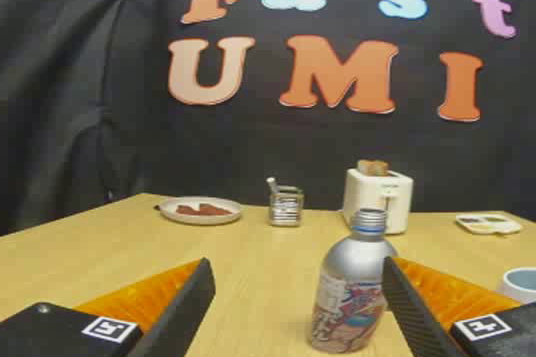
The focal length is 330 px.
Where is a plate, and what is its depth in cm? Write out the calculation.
Pixel: (193, 201)
Edges: (159, 210), (241, 210)
Apparent size = 241 - 159 = 82 px
Actual size ≈ 20.5 cm
Distance = focal length · actual size / apparent size = 330 · 20.5 / 82 = 82.5 cm
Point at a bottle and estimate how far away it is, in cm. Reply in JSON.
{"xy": [348, 291], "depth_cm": 23.6}
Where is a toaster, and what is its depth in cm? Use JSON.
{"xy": [375, 191], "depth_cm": 64.1}
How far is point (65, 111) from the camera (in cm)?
84.7
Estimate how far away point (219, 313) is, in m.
0.332
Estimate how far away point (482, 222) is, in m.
0.707
